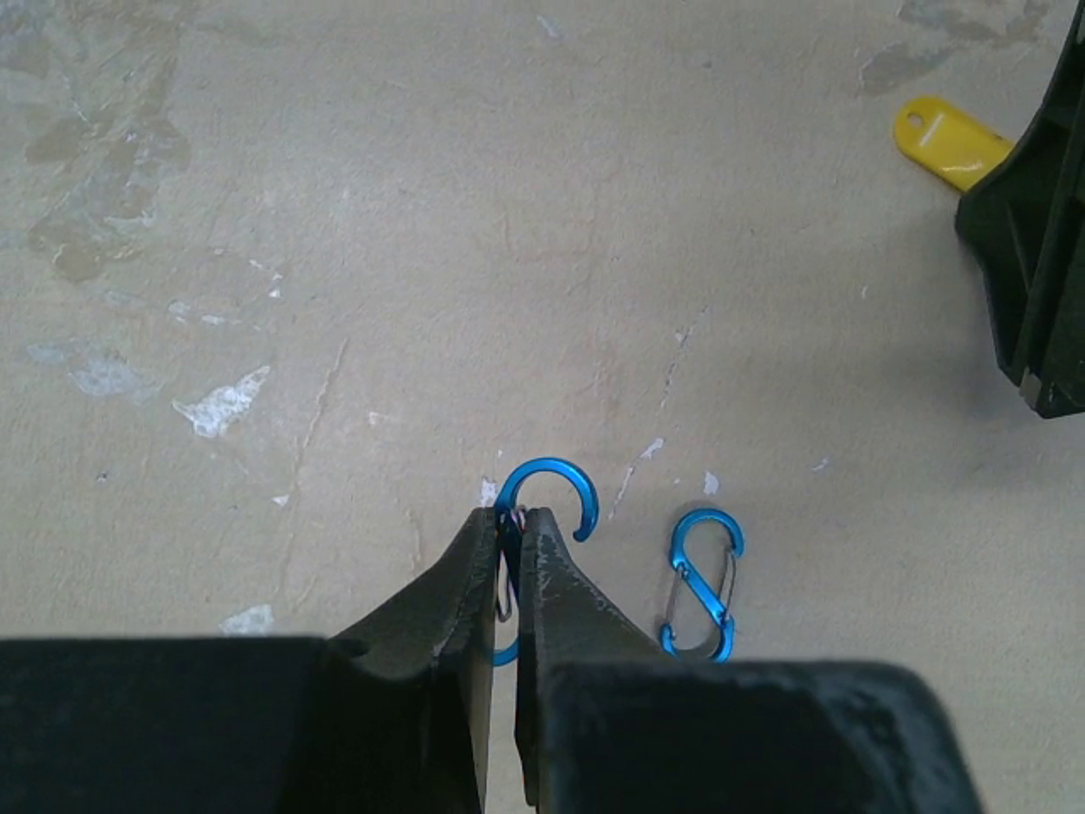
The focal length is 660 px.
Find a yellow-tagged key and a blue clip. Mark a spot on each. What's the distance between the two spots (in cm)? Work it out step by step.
Yellow-tagged key: pixel (936, 134), depth ~ 21.4 cm
Blue clip: pixel (684, 567), depth ~ 20.6 cm
Offset across the image ~ 16.3 cm
Depth offset = 21.4 - 20.6 = 0.8 cm
Distance = sqrt(offset across the image**2 + depth offset**2) = sqrt(16.3**2 + 0.8**2) = 16.3 cm
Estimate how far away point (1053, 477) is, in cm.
21.8
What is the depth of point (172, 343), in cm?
20.4
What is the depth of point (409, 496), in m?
0.207
